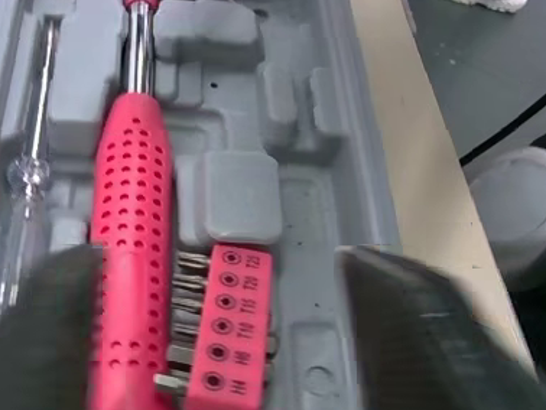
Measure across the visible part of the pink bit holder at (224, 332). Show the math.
Physical size ≈ 1.8 cm
Endpoints: (199, 329), (269, 340)
Size in the image = √((269 − 199)² + (340 − 329)²) = 71 px
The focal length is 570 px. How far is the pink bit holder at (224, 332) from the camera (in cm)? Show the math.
Depth = focal length × physical size ÷ size in the image = 570 × 1.8 ÷ 71 = 14.5 cm
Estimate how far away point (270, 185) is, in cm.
16.5
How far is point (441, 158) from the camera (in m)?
0.20
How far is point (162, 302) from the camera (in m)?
0.14
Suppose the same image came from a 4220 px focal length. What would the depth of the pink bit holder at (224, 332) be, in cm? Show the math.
Depth = focal length × physical size ÷ size in the image = 4220 × 1.8 ÷ 71 = 107.0 cm
